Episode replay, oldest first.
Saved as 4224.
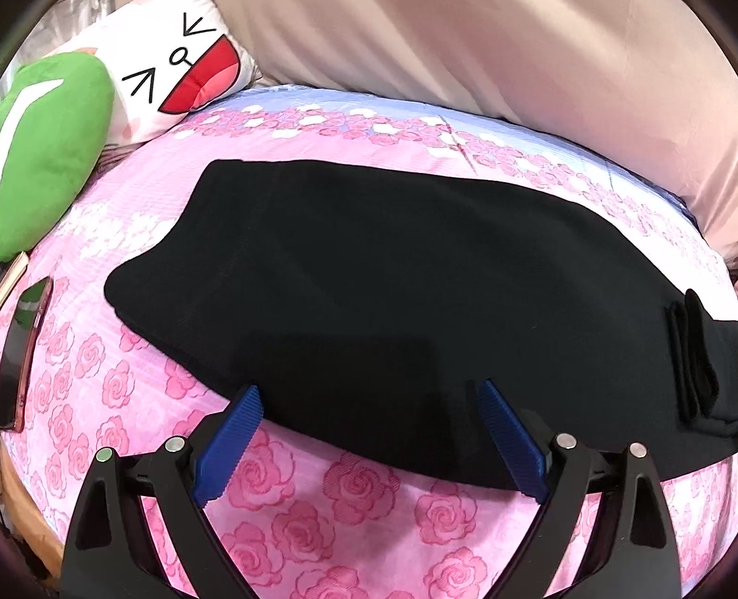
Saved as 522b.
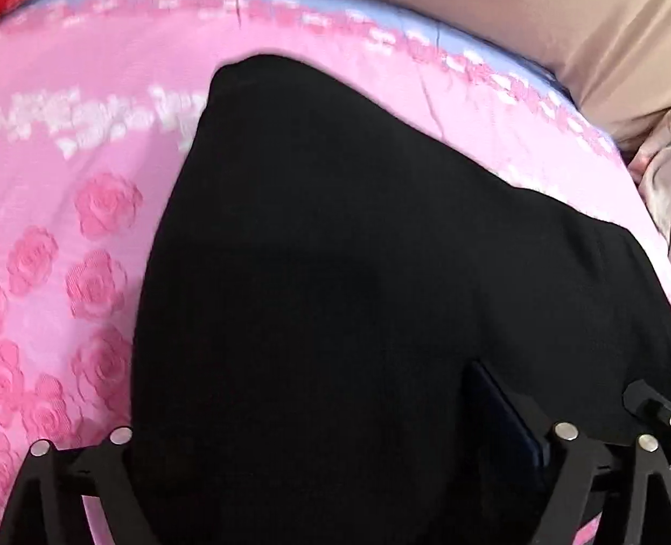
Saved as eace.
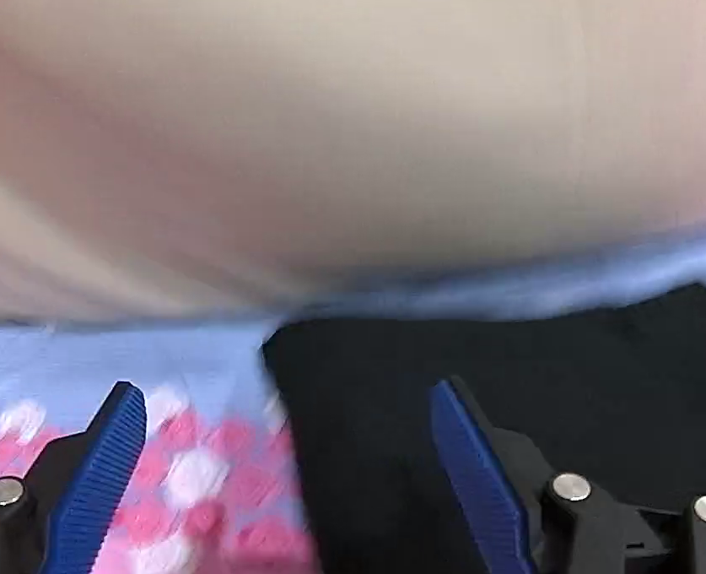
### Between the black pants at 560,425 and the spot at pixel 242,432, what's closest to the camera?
black pants at 560,425

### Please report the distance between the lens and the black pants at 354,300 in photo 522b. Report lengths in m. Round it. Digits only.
0.12

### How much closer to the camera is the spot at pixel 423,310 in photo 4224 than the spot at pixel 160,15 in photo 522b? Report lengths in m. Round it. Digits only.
0.10

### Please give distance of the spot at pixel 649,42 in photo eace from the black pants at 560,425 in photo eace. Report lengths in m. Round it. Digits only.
0.20

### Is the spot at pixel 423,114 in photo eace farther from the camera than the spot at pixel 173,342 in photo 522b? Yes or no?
Yes.

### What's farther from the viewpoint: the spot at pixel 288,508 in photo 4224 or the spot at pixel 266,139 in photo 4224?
spot at pixel 266,139 in photo 4224

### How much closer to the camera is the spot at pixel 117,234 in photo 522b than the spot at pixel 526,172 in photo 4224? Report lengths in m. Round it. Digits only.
0.16

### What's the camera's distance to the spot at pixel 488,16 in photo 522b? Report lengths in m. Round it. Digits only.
0.36

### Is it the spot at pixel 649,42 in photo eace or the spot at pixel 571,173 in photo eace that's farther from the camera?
spot at pixel 571,173 in photo eace

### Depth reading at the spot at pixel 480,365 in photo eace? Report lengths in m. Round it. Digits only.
0.28

